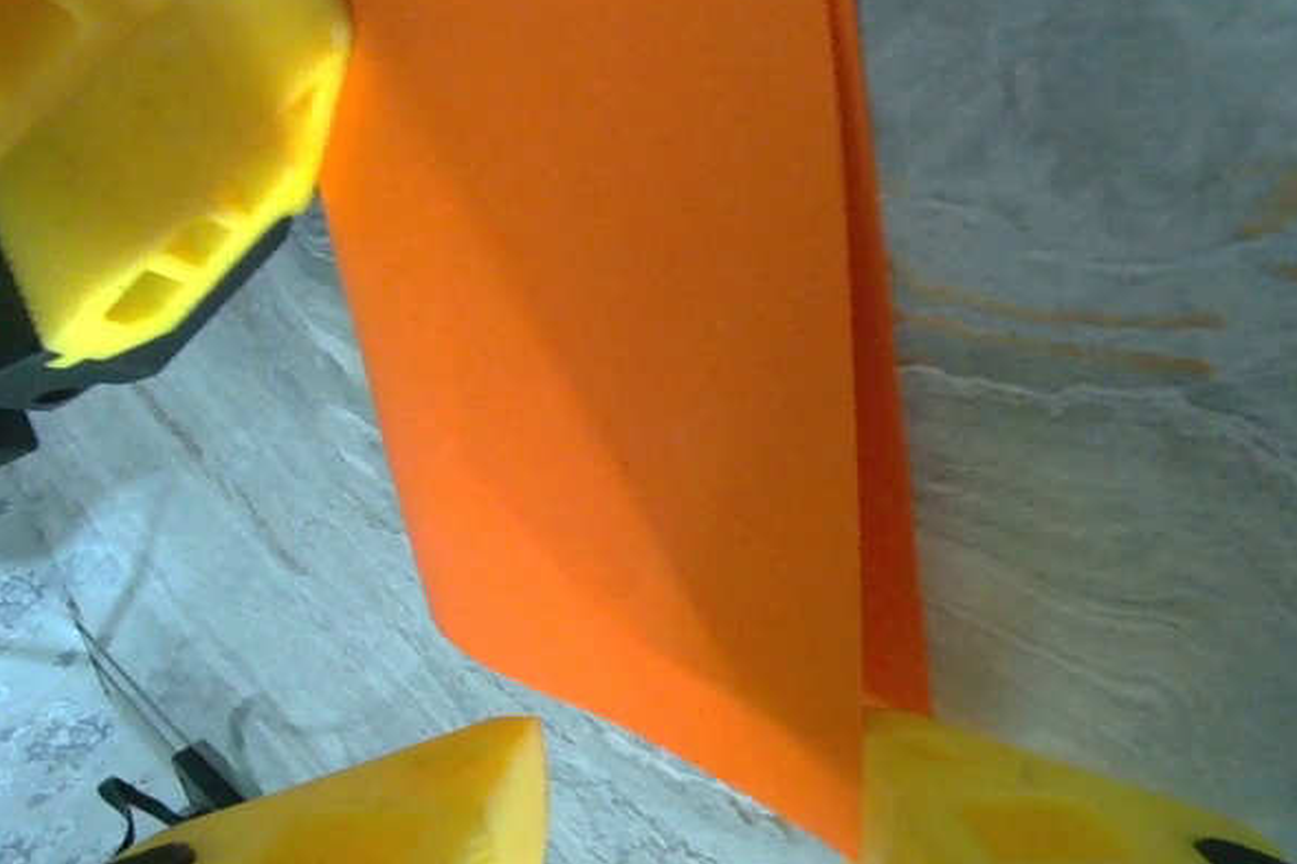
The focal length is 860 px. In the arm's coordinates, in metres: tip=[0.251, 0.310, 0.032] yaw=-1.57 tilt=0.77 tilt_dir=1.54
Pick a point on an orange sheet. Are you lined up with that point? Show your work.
Orange sheet: pixel (601, 185)
Spot straight below the gripper: (777, 685)
Offset right in the picture: about -0.024 m
Offset up in the picture: about 0.056 m
Picture right, in the arm's axes = (cos(yaw), sin(yaw)) = (cos(-1.57), sin(-1.57)) = (0.001, -1.000)
Picture up, in the arm's axes = (-sin(yaw), cos(yaw)) = (1.000, 0.001)
Move = offset right * picture right + offset up * picture up = -0.024 * (0.001, -1.000) + 0.056 * (1.000, 0.001) = (0.056, 0.024) m
Target = tip + move = (0.251, 0.310) + (0.056, 0.024) = (0.307, 0.334) m
Length of the move = sqrt(0.056^2 + 0.024^2) = 0.061 m
Lined up (within 0.02 m)? 0.061 >= 0.02, so no
